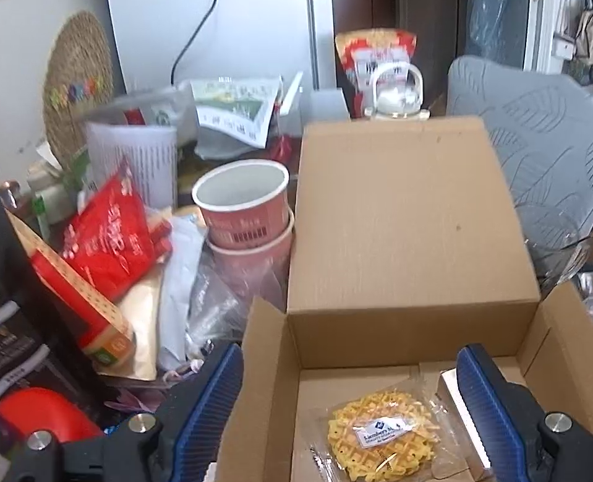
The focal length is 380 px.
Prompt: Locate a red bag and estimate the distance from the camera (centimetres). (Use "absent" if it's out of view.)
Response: (112, 229), 39.0 cm

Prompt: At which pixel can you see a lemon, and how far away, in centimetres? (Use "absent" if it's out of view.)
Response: absent

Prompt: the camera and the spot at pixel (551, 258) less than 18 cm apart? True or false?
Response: false

